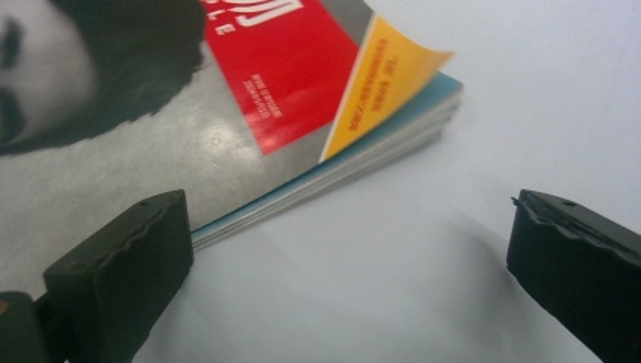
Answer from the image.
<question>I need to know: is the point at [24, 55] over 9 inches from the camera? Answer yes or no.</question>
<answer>no</answer>
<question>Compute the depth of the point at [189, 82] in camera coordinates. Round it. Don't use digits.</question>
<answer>five inches</answer>
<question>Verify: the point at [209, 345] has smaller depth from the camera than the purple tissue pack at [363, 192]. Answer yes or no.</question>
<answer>not visible</answer>
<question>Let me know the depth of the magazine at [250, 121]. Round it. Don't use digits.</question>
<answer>five inches</answer>
